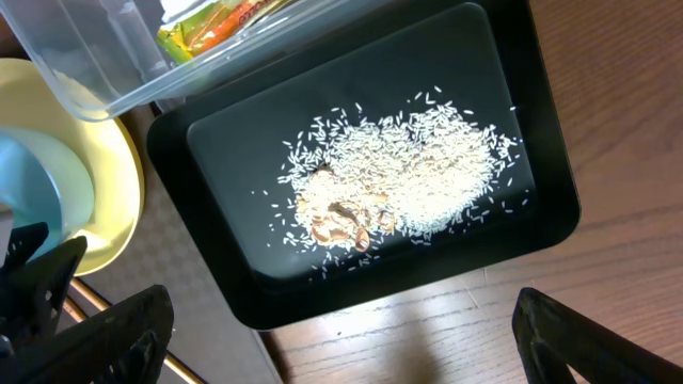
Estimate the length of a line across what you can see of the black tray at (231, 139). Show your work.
True span ≈ 27.3 cm
Edge pixels: (176, 206), (549, 94)
Span in the image = √((549 - 176)² + (206 - 94)²) = 389 px
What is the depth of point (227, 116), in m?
0.276
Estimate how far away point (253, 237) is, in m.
0.304
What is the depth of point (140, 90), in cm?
17.6
